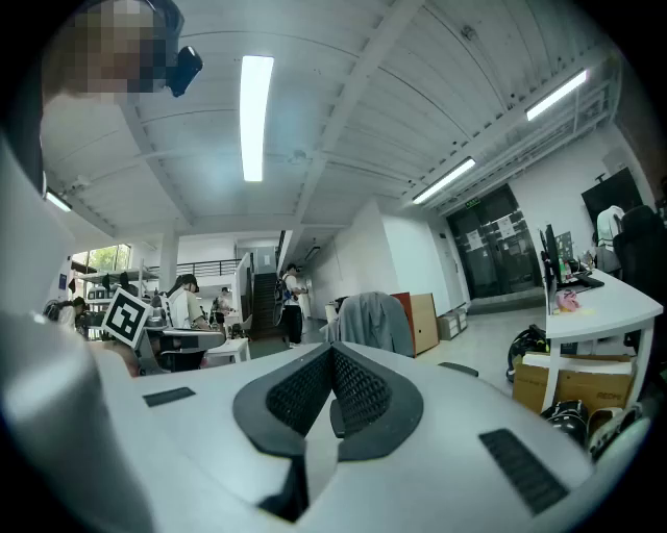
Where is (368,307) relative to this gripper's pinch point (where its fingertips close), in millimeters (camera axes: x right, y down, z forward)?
(237, 206, 827)

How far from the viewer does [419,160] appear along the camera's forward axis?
2043 mm

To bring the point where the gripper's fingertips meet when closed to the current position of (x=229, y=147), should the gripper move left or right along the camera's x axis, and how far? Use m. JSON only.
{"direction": "left", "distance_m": 1.167}

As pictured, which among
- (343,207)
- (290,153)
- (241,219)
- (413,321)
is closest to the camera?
(290,153)

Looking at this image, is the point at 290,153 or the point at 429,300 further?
the point at 429,300

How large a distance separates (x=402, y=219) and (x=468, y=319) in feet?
9.21

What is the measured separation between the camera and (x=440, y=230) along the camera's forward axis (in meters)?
3.51

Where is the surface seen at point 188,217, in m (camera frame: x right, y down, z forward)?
(-2.536, -0.866, 2.153)

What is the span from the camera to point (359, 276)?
355.8cm

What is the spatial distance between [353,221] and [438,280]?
2.27 m

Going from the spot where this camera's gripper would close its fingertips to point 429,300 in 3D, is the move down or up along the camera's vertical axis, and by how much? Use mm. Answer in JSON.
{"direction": "down", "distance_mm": 548}

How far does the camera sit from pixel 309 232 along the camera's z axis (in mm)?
4108

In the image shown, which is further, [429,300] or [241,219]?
[241,219]

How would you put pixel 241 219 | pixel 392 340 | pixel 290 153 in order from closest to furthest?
pixel 392 340, pixel 290 153, pixel 241 219

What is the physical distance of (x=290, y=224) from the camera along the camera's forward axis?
3.13m

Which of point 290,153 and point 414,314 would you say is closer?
point 290,153

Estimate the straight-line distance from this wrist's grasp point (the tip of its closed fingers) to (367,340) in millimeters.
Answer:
868

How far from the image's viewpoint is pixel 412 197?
2.83m

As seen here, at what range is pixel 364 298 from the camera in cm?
96.5

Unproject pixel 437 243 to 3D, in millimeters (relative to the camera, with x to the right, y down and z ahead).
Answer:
(2503, -533, 3271)

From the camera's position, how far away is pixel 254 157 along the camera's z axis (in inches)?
48.64

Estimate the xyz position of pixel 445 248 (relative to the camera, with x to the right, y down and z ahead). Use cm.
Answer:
(285.9, -43.5, 340.2)

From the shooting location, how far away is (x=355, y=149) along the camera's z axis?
179.7cm

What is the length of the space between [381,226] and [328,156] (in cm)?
156.9

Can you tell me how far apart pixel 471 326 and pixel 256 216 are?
4849 millimetres

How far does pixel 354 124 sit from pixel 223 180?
1902mm

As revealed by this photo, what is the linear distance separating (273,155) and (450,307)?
13.914ft
